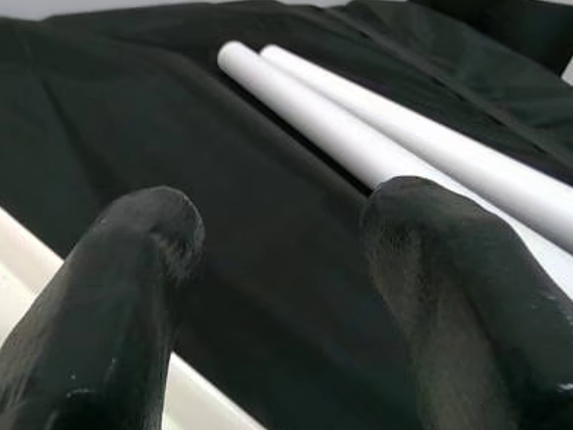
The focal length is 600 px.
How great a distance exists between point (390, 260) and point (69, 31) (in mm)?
408

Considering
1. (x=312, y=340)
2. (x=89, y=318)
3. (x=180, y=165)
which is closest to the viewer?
(x=89, y=318)

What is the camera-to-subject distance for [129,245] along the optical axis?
0.245 feet

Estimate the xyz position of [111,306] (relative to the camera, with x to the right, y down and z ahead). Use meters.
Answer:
(-0.019, 0.010, 0.064)

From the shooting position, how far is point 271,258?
288mm

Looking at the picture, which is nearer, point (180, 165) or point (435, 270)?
point (435, 270)

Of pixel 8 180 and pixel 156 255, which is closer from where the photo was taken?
pixel 156 255

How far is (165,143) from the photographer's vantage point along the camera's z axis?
0.344 m

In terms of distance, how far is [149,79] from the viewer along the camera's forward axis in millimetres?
394

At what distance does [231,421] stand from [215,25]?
1.188ft

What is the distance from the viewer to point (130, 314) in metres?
0.064

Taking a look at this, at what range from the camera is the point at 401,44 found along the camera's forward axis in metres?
0.530

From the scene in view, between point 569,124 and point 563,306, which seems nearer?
point 563,306

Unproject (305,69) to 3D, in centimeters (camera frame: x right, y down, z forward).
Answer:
(1.3, -10.5, 42.0)

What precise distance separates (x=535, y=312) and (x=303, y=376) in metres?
0.184

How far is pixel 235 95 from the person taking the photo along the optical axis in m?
0.397

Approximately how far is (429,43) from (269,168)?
0.268 m

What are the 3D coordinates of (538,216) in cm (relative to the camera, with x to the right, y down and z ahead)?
(14.0, 0.0, 34.4)

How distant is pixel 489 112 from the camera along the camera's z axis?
459 millimetres

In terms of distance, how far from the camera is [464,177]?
0.364 m

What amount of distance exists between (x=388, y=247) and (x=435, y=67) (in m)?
0.441

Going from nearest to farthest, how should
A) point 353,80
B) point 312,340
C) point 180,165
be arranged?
point 312,340 < point 180,165 < point 353,80
